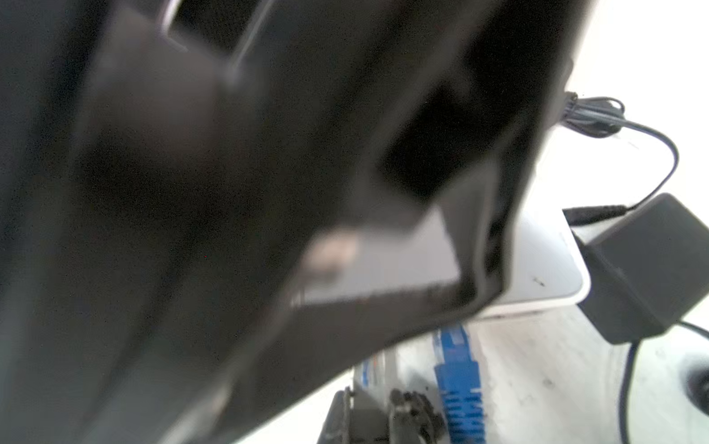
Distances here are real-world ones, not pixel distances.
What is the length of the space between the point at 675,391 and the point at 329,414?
131mm

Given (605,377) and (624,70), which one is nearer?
(605,377)

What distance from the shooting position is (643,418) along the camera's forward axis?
0.10 metres

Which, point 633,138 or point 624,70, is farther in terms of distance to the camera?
point 624,70

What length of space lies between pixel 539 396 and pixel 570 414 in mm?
12

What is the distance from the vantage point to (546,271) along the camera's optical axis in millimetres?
105

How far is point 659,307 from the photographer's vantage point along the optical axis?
0.10 metres

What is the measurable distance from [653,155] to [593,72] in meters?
0.06

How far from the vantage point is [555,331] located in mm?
116

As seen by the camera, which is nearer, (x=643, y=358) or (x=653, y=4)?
(x=643, y=358)

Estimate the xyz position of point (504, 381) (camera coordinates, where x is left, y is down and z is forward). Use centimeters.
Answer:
(-5.6, 5.5, 10.7)

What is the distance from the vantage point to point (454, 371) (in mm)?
95

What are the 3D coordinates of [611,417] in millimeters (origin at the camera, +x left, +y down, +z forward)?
(-92, 66, 102)

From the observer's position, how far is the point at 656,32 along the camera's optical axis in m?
0.21

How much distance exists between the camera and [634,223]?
0.11 meters

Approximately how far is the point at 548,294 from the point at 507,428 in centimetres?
4.6

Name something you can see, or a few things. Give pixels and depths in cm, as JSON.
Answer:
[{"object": "switch", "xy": [540, 270], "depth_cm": 10.5}]

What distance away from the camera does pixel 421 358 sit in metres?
0.11
